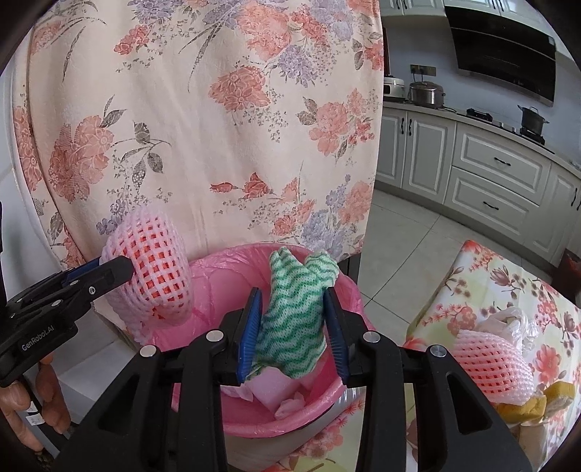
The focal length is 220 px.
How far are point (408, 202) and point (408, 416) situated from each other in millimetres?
1748

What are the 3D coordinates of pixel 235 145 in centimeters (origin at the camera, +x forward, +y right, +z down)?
(29.4, -8.1, -13.5)

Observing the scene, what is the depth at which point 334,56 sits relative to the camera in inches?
12.25

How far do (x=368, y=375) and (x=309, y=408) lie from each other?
0.105 metres

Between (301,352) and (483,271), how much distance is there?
1.262ft

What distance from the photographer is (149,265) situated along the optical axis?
0.143 meters

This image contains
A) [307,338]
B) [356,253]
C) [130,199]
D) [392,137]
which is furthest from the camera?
[392,137]

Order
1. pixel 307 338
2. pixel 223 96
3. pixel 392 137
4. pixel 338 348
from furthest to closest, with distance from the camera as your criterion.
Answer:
pixel 392 137, pixel 223 96, pixel 307 338, pixel 338 348

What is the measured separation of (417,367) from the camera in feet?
0.206

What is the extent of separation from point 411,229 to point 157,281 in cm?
152.5

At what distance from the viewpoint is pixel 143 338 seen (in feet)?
0.563

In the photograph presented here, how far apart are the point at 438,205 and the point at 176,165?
5.647ft

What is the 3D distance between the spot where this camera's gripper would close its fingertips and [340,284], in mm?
113

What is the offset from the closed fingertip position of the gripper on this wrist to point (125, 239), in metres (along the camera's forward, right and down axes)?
(0.008, -0.128, -0.037)

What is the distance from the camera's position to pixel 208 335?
3.02 inches

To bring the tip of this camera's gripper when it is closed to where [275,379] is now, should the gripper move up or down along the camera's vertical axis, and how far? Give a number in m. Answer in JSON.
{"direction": "down", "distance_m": 0.168}

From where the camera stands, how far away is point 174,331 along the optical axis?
0.243m

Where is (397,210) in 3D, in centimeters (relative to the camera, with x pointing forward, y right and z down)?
(156.3, 80.2, -22.9)

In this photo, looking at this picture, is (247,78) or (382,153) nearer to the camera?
(247,78)

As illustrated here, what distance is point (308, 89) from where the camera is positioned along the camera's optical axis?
1.069 ft

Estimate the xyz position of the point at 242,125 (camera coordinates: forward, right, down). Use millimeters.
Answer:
(280, -69, -161)

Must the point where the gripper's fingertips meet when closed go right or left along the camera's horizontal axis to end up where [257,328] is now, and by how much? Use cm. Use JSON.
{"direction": "left", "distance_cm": 1.8}

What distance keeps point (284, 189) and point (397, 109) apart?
1.490 metres

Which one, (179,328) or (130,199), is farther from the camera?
(179,328)

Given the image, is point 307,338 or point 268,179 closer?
point 307,338

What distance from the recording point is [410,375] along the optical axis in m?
0.062

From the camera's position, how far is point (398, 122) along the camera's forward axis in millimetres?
1352
